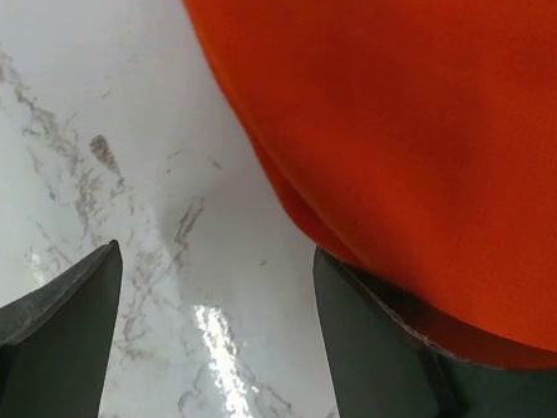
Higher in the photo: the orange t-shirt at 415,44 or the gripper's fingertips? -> the orange t-shirt at 415,44
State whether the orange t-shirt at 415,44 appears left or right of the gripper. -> right
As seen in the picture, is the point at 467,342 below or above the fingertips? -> below
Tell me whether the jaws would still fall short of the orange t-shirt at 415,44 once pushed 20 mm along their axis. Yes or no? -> yes
